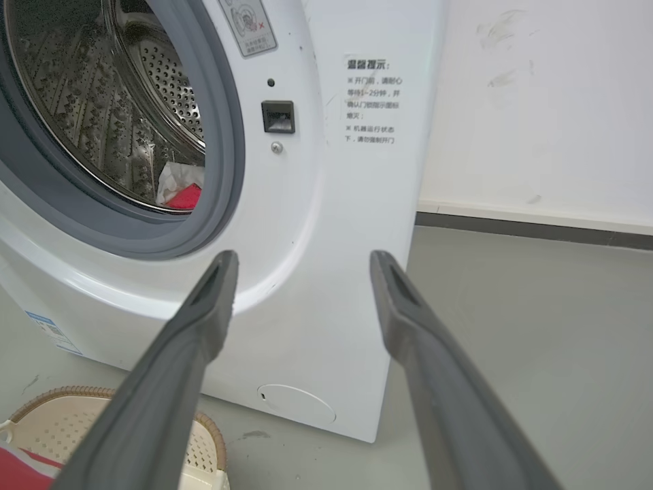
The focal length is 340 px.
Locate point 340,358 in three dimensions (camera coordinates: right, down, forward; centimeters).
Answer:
(1.4, 12.2, 36.5)

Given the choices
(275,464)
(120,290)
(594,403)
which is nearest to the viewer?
(120,290)

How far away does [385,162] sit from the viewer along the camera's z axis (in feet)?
0.698

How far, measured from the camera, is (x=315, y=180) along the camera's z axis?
0.241 meters

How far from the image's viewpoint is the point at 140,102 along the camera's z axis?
2.164ft

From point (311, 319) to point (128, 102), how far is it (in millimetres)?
608

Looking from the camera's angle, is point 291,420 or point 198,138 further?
point 198,138

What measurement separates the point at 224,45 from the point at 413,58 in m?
0.120

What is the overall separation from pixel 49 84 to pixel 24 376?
1.790ft

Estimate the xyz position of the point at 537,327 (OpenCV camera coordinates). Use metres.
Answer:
(0.405, 0.158, 0.668)

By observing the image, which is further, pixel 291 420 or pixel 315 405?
pixel 291 420

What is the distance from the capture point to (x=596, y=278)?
0.760m

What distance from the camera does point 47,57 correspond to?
0.481m

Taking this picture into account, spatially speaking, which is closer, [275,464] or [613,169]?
[275,464]

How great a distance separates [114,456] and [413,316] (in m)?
0.068

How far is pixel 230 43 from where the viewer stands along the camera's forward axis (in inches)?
8.09

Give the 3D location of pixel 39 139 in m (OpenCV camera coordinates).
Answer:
(-0.362, -0.133, 0.382)

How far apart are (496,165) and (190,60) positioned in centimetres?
75.3

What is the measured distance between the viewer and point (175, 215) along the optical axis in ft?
1.372

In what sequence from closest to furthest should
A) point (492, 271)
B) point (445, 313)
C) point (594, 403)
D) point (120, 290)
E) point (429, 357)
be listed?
point (429, 357) < point (120, 290) < point (594, 403) < point (445, 313) < point (492, 271)

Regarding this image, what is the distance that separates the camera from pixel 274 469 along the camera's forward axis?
1.579ft

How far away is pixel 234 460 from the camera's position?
49.0 centimetres

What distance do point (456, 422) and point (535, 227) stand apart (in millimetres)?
928
